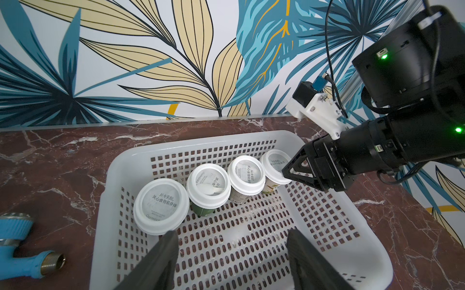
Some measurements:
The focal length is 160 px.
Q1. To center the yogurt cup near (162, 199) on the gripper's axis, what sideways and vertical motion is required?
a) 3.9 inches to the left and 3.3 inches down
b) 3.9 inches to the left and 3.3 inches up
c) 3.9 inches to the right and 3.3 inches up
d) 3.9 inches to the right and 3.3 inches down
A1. a

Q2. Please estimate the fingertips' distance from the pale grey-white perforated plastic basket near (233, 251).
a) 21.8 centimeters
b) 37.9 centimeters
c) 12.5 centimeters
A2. a

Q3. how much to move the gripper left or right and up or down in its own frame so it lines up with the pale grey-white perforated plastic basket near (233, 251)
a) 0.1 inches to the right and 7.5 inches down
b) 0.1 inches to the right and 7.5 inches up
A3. a

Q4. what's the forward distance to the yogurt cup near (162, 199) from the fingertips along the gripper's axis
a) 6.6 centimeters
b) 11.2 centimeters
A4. b

